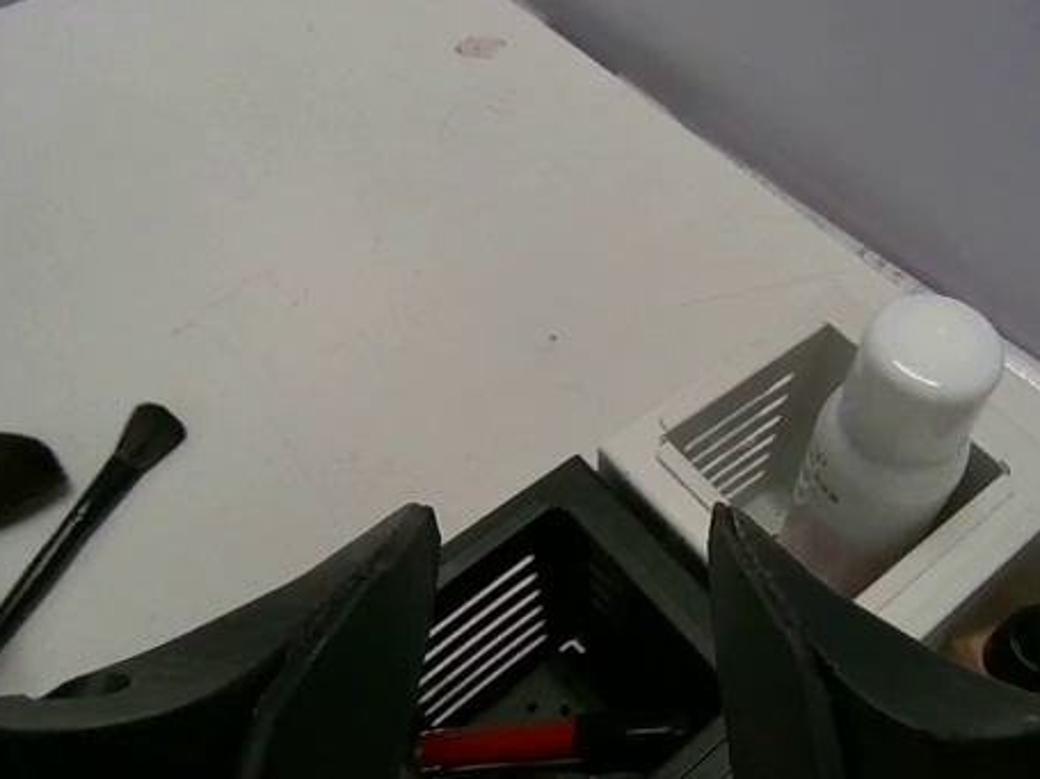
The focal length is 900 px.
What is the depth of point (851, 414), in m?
0.245
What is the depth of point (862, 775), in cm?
6.3
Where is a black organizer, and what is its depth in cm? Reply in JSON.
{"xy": [570, 615], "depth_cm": 32.3}
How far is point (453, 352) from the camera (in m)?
0.460
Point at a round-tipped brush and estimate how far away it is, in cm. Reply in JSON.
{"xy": [154, 432], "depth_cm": 42.1}
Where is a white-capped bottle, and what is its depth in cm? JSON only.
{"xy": [885, 462], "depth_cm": 24.3}
